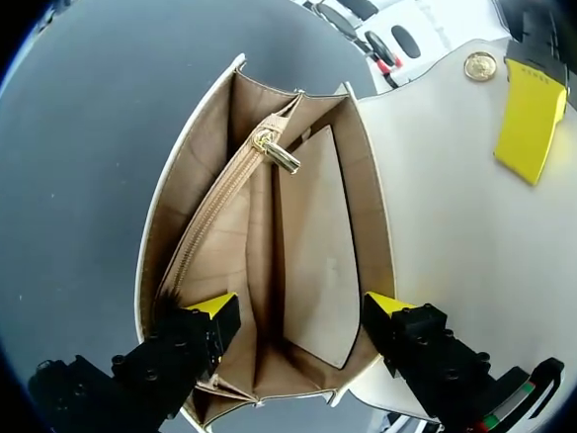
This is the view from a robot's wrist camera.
The estimated depth of the spot at pixel x=372, y=78 from the camera is 44.7 centimetres.
distance from the spot at pixel x=148, y=76 to the spot at pixel x=198, y=93 is roughly 6.2 centimetres
Along the camera's viewing axis, the spot at pixel x=386, y=305 is 8.6 centimetres out.
The camera sees the spot at pixel x=408, y=297 at a depth of 9.5 centimetres.
Measured from the camera, the spot at pixel x=158, y=300 is 7.3 centimetres away.
As for the spot at pixel x=198, y=93 and the spot at pixel x=129, y=235, the farther away is the spot at pixel x=198, y=93.
The depth of the spot at pixel x=148, y=76 is 14.0 centimetres.
The direct distance between the spot at pixel x=372, y=78 and the spot at pixel x=129, y=235 works out to 61.4 centimetres.
